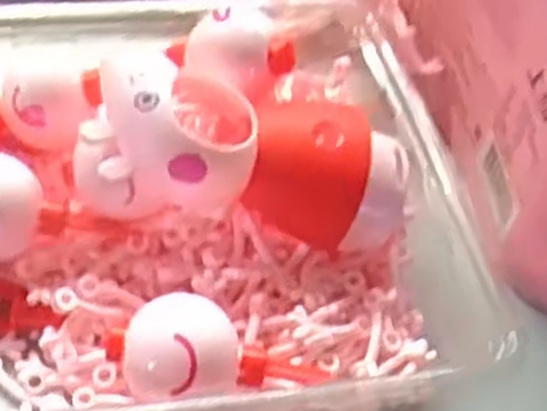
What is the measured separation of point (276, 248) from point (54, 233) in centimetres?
7.4

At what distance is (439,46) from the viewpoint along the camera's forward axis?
38.7 cm

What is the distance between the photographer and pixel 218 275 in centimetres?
29.9

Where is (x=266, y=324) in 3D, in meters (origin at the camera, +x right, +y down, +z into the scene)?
(-0.002, 0.038, 0.292)

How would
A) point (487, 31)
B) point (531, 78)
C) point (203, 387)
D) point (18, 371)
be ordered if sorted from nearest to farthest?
point (203, 387), point (18, 371), point (531, 78), point (487, 31)

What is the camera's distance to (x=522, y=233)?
327 mm

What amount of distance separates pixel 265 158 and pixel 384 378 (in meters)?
0.077

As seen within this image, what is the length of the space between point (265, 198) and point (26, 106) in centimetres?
8.7

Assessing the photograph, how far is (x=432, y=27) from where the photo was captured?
39.0 cm

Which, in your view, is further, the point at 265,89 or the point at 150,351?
the point at 265,89

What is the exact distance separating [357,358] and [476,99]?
0.120 m

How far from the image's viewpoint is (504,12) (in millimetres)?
329

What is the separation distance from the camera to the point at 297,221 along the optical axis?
0.298 m

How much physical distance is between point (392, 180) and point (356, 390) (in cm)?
6.9

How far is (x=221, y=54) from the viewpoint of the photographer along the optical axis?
0.315 m

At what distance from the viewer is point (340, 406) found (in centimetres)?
28.3

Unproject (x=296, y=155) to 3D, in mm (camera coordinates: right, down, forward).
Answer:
(7, -15, 291)

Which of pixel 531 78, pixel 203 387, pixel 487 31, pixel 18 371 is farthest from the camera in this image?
pixel 487 31

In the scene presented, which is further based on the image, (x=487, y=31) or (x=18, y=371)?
(x=487, y=31)

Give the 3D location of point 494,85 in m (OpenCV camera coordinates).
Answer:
(0.079, -0.044, 0.346)

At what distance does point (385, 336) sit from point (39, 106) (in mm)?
137

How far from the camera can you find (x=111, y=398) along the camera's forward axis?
0.275m
